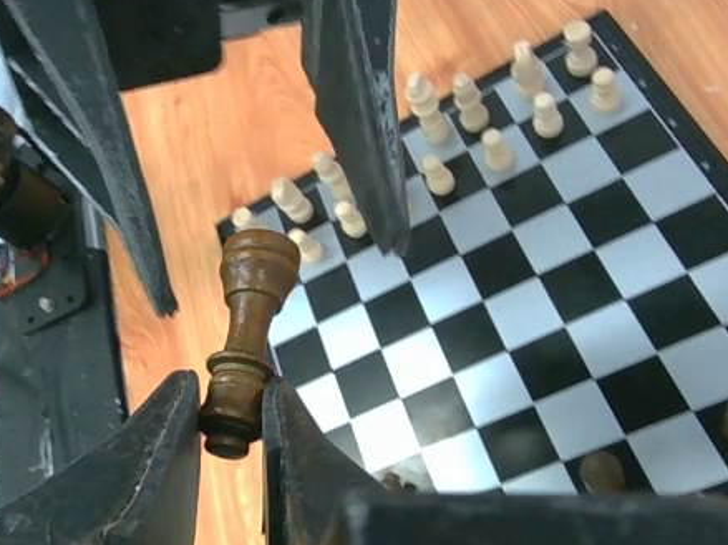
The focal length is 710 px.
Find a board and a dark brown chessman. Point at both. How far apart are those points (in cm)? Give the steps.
Board: pixel (538, 343), depth ~ 37.4 cm
Dark brown chessman: pixel (259, 267), depth ~ 15.0 cm
Offset across the image ~ 14.9 cm
Depth offset = 37.4 - 15.0 = 22.4 cm
Total distance = sqrt(offset across the image**2 + depth offset**2) = sqrt(14.9**2 + 22.4**2) = 26.9 cm
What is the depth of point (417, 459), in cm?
38.1
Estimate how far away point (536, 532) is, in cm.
3.3
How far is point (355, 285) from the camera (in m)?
0.436
